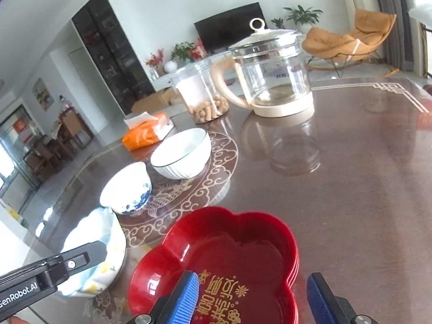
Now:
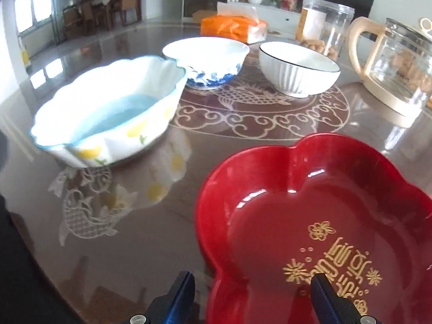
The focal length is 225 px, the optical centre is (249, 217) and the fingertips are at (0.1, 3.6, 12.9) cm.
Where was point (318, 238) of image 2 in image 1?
[201, 283]
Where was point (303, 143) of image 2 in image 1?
[169, 236]
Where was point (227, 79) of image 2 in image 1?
[146, 196]
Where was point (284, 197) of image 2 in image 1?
[179, 269]
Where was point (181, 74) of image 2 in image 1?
[113, 217]
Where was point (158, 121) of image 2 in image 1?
[114, 255]
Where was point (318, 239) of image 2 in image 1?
[200, 284]
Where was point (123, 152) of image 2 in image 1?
[108, 280]
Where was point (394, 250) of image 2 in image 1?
[259, 263]
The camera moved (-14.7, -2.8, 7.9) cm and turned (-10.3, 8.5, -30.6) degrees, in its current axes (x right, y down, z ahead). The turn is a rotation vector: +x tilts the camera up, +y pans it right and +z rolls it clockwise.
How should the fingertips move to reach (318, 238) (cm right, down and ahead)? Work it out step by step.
In image 1: (201, 283)
Lens distortion: small
With the camera's turn undone = (201, 283) rotated by (10.3, -8.5, 30.6) degrees = (150, 202)
Disparity in x = 150 - 318 = -168 px
Pixels from centre = 150 - 249 = -99 px
Depth = (focal length · move right - pixels from centre · move ahead) / disparity = (225 · (-14.7) - (-99) · 7.9) / (-168) = (-3307.5 - (-782.1)) / (-168) = -2525.4 / (-168) = 15.0 cm
Right of the camera ≈ 4.8 cm
Down from the camera ≈ 1.4 cm
Offset = (right, down, depth) - fingertips = (4.8, 1.4, 15.0) - (0.1, 3.6, 12.9) = (4.7, -2.2, 2.1) cm
If I closed now, would that point be between the fingertips? no
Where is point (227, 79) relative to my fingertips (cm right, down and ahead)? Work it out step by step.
In image 1: (146, 196)
Lens distortion: too large to triangulate
Depth by eye ≈ 24.6 cm
Right of the camera ≈ -2.9 cm
Down from the camera ≈ -17.6 cm
Offset = (right, down, depth) - fingertips = (-2.9, -17.6, 24.6) - (0.1, 3.6, 12.9) = (-3.0, -21.2, 11.7) cm
If I closed now, would that point be between the fingertips? no
